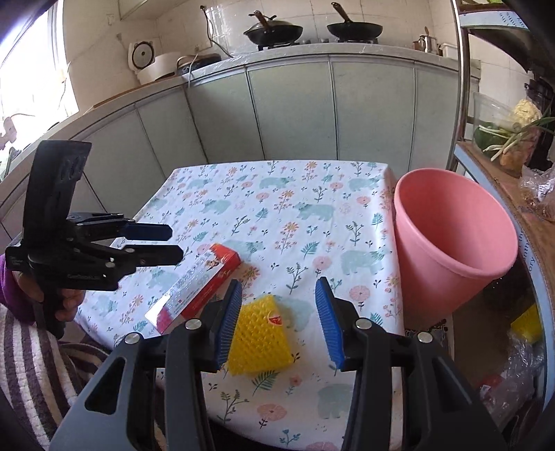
| foreground pick, point column 321, row 360 vs point column 262, row 61 | point column 321, row 360 |
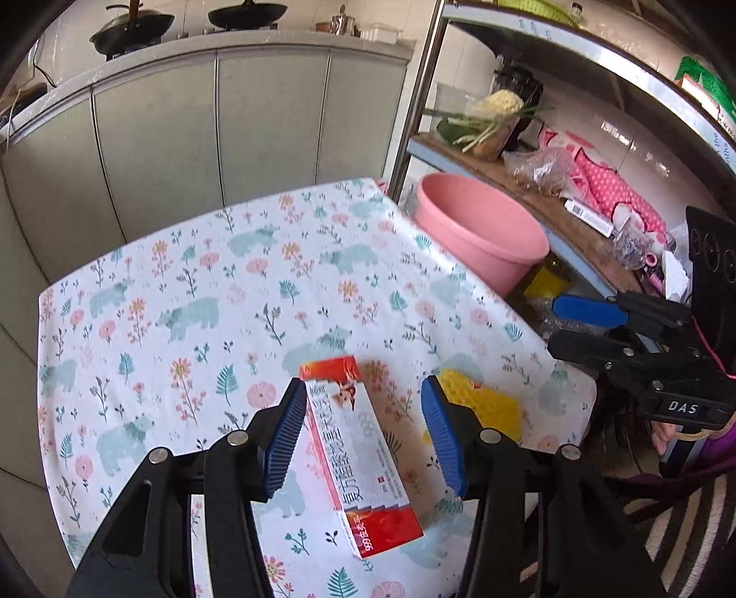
| foreground pick, point column 425, row 178 vs point column 490, row 393 | point column 490, row 393 |
